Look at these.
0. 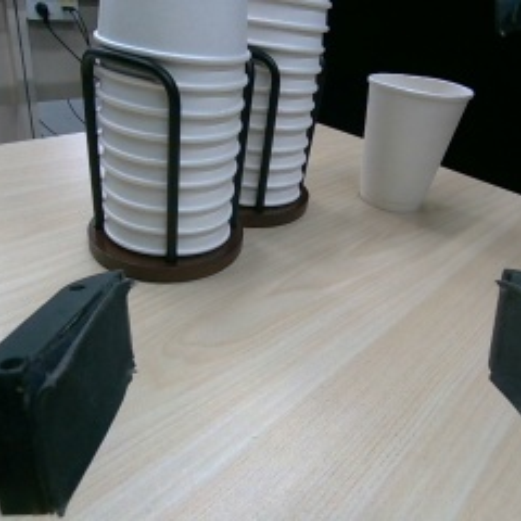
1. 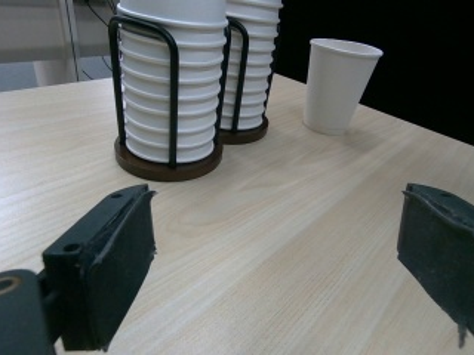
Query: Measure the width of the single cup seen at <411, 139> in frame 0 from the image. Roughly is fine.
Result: The physical width of the single cup seen at <411, 139> in frame 0 comes out to 3 inches.
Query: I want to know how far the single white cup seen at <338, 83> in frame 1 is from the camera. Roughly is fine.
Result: The camera is separated from the single white cup seen at <338, 83> in frame 1 by 15 inches.
